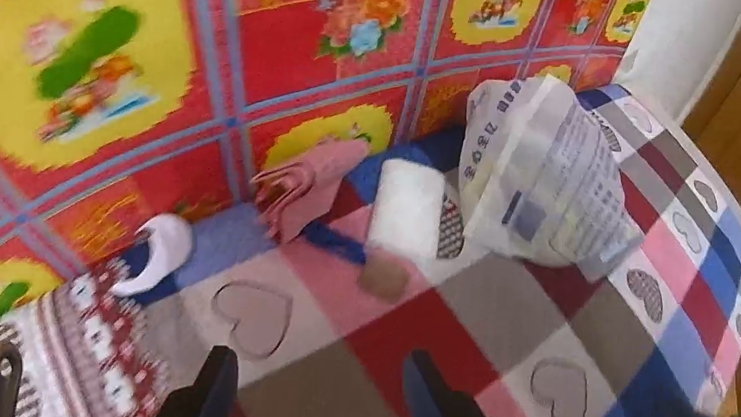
If this photo were printed on thin paper and viewed from the front, which side would the printed white plastic bag near (539, 181) be on, right or left? right
Which would be harder to squeeze onto a nearly full shelf, the white tissue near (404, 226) or the printed white plastic bag near (539, 181)? the printed white plastic bag
Would placing the printed white plastic bag near (539, 181) require more free space than placing the white tissue? yes
